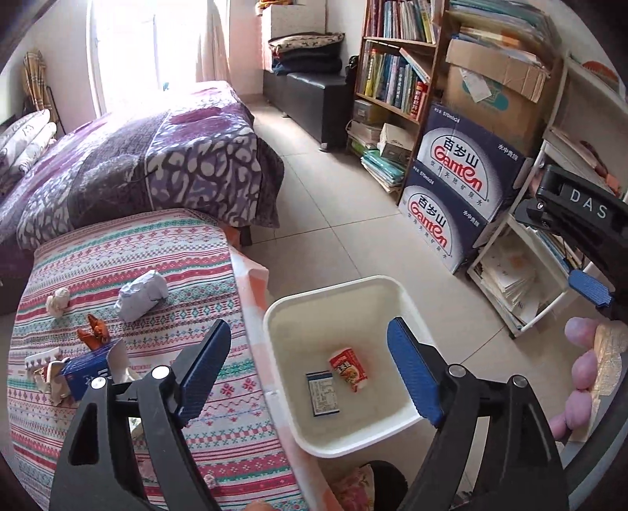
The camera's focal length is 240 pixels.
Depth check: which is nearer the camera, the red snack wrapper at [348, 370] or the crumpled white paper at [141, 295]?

crumpled white paper

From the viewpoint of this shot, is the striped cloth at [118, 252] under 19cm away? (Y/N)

N

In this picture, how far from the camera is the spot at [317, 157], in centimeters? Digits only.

117.5

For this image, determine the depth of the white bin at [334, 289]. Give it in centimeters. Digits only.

35.1

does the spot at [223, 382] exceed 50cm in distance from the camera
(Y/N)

N

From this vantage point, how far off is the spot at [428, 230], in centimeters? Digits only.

79.2

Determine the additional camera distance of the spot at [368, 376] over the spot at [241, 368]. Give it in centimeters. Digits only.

21.7

